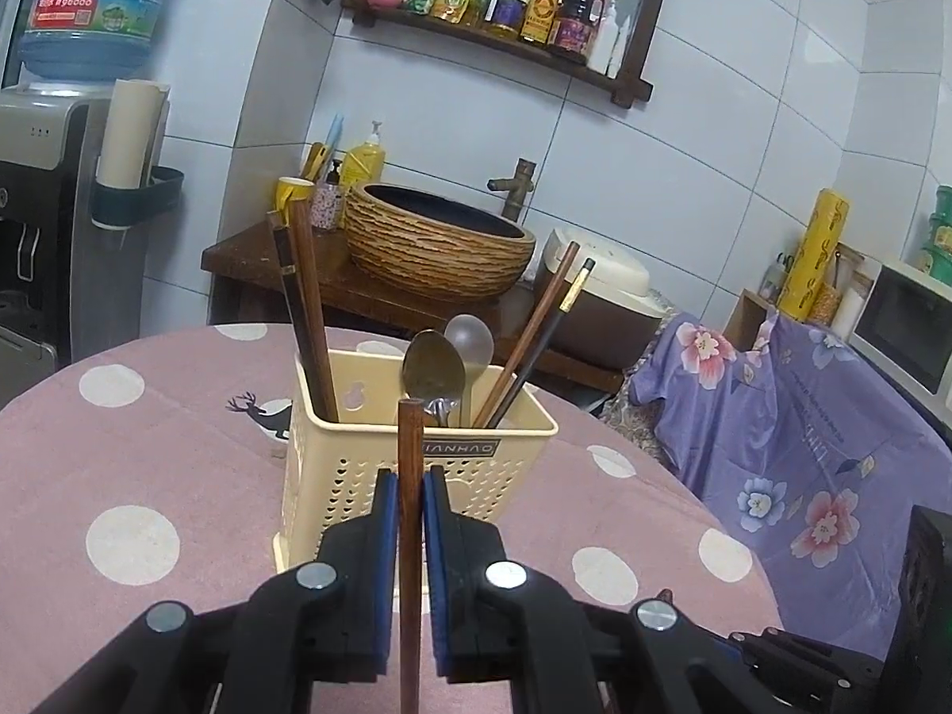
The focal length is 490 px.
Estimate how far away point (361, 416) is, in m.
0.30
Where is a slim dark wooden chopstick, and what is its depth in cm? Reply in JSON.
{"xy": [411, 456], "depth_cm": 11.9}
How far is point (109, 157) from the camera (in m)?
0.59
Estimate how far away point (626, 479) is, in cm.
52.3
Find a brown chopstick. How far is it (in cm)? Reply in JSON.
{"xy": [557, 288], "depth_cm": 31.3}
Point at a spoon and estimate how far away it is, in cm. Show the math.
Pixel: (433, 374)
Edge pixels: (408, 348), (460, 398)
Span in the image = √((460 − 408)² + (398 − 348)²) = 72 px
True span ≈ 4.5 cm
Distance from the camera = focal length × true span / span in the image = 490 × 4.5 / 72 = 30.6 cm
